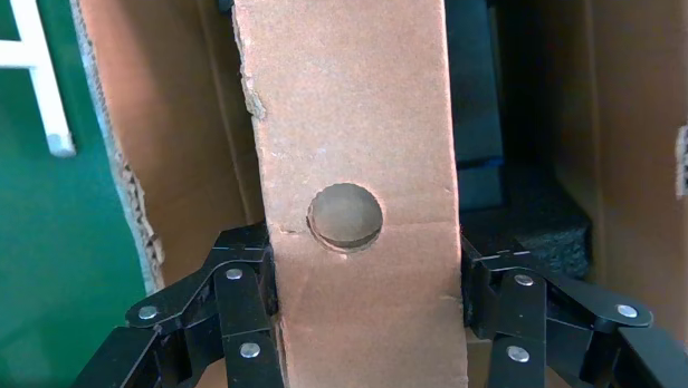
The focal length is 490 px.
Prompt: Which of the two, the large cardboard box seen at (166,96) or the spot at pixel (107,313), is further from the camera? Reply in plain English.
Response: My answer is the spot at pixel (107,313).

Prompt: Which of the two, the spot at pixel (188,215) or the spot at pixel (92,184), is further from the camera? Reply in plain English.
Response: My answer is the spot at pixel (92,184).

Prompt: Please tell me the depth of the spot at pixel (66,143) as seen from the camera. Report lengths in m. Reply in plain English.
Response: Estimated at 1.26m.

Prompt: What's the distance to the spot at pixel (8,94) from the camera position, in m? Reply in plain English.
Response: About 1.26m.

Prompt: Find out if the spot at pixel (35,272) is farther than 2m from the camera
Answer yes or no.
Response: No.

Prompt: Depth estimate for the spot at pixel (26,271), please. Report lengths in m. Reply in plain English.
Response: Close to 1.43m.

